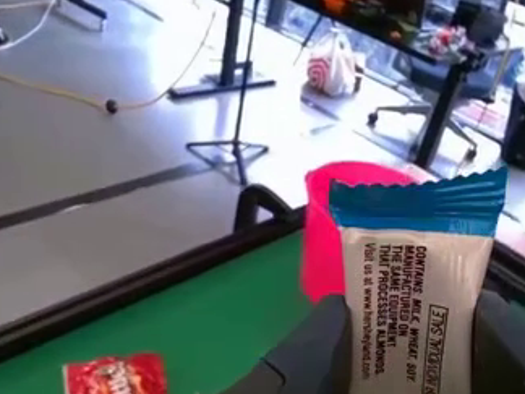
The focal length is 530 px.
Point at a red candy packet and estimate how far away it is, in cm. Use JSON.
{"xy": [114, 385], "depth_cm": 40.1}
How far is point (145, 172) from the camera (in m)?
2.177
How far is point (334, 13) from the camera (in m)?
1.995
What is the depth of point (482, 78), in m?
2.482
